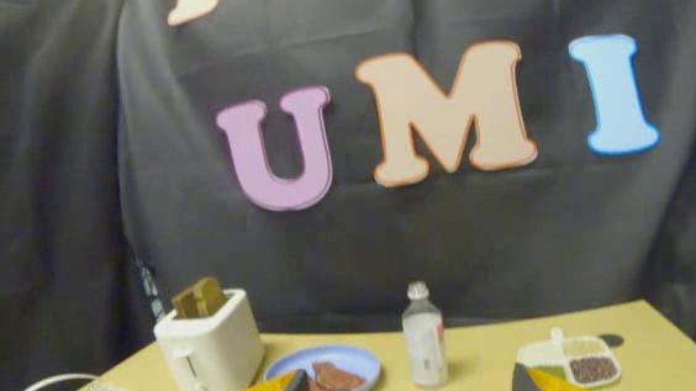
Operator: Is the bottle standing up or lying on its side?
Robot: The bottle is standing upright.
Operator: depth of the surface at column 288, row 320 relative to the surface at column 662, row 176, how much more
(Unit: mm) Roughly is fine. Digits only.
Robot: 318
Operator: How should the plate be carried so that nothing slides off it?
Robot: Keep it level and move slowly.
Operator: depth of the surface at column 319, row 112
(Unit: mm) Roughly is fine. Digits only.
Robot: 945
Operator: Looking at this photo, what's the depth of the blue plate at column 336, row 354? (Unit: mm) Roughly is fine. Digits only.
Robot: 720
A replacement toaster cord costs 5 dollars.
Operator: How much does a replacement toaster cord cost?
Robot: 5 dollars
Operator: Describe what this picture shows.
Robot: A yellowish table holds a white toaster, a blue plate with a brown food item, a clear bottle and a white divided tray, in front of a dark cloth with large colorful letters.
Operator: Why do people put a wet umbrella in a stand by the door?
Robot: It keeps the dripping water from wetting the floor.
